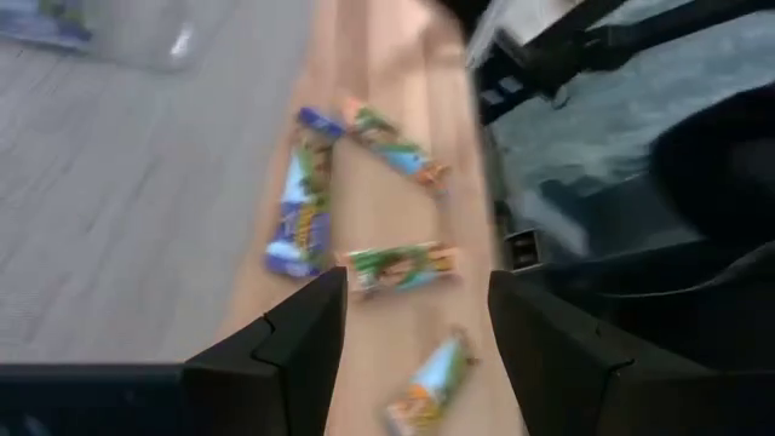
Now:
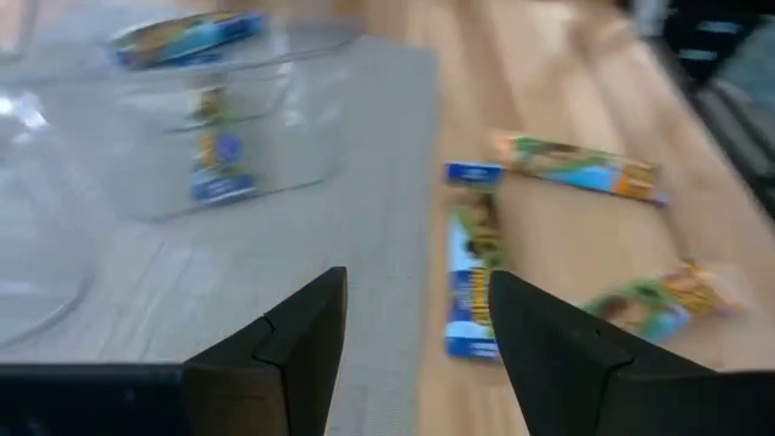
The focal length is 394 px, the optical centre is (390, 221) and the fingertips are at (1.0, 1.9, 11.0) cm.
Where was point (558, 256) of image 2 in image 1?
[365, 211]
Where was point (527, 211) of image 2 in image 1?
[353, 169]
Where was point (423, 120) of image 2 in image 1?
[289, 55]
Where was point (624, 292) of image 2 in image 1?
[402, 252]
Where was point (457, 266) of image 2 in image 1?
[289, 197]
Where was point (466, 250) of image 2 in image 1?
[300, 186]
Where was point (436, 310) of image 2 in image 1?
[261, 229]
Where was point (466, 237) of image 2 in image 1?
[303, 176]
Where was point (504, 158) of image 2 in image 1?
[347, 120]
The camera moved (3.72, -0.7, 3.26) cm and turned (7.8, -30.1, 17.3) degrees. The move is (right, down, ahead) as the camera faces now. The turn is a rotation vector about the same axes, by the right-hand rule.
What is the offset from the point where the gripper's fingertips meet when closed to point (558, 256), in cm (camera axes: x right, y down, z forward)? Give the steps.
Same point in image 1: (365, 211)
Lens distortion: small
Corrected for the turn = (365, 211) rotated by (-7.8, 30.1, -17.3) degrees = (590, 242)
Shift in x = 590 - 558 = 32 px
Pixels from centre = 590 - 390 = 200 px
Depth = (focal length * move right - pixels from centre * move ahead) / shift = (394 * 3.72 - 200 * 3.26) / 32 = (1465.68 - 652) / 32 = 813.68 / 32 = 25.4 cm
Right of the camera = (x - centre x) * depth / focal length = (558 - 390) * 25.4 / 394 = 10.8 cm
Down from the camera = (y - centre y) * depth / focal length = (256 - 221) * 25.4 / 394 = 2.3 cm
From the fingertips = (right, down, depth) - fingertips = (10.8, 2.3, 25.4) - (1.0, 1.9, 11.0) = (9.8, 0.4, 14.4) cm
Would closing now pinch that exact spot? no
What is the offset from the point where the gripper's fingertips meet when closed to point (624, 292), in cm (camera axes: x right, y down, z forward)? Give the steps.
Same point in image 1: (402, 252)
Lens distortion: small, but the parallax is too slight for a reliable depth
Depth ≈ 23.4 cm
Right of the camera ≈ 14.1 cm
Down from the camera ≈ 4.3 cm
From the fingertips = (right, down, depth) - fingertips = (14.1, 4.3, 23.4) - (1.0, 1.9, 11.0) = (13.1, 2.4, 12.4) cm
Would closing now pinch that exact spot? no
